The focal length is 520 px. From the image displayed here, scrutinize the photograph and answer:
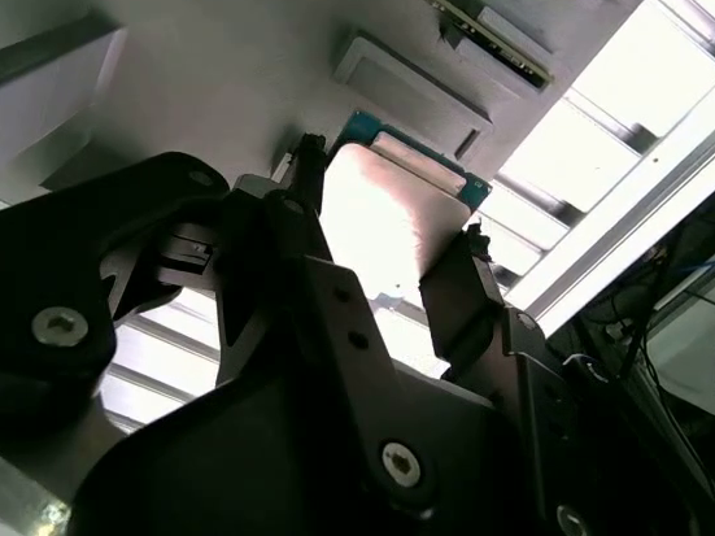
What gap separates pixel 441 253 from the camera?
150 mm

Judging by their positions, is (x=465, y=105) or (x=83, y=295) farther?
(x=465, y=105)

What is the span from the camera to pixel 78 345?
2.48 inches

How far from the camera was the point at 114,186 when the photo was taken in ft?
0.301

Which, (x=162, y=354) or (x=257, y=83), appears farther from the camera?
(x=162, y=354)

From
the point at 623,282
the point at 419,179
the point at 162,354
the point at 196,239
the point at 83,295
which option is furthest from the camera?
the point at 623,282

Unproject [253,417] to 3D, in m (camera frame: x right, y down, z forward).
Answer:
(-0.014, 0.020, 0.069)

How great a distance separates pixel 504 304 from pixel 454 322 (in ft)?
0.049

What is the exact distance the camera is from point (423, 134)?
18.5 cm

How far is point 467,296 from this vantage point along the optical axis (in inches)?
5.32

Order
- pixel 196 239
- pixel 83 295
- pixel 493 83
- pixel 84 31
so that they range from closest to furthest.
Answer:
1. pixel 83 295
2. pixel 196 239
3. pixel 84 31
4. pixel 493 83

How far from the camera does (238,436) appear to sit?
66mm

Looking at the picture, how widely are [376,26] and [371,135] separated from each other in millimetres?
61

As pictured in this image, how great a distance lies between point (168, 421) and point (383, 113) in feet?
0.478

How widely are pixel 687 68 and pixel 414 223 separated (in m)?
0.126

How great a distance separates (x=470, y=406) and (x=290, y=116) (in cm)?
13.6

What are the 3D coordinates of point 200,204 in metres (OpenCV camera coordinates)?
(-0.031, -0.013, 0.101)

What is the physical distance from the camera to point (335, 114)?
0.617 ft

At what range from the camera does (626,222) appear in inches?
8.77

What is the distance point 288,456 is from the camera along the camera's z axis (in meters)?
0.067

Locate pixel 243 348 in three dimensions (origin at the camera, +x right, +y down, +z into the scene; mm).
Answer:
(-21, 15, 94)

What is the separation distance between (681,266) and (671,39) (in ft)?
3.351
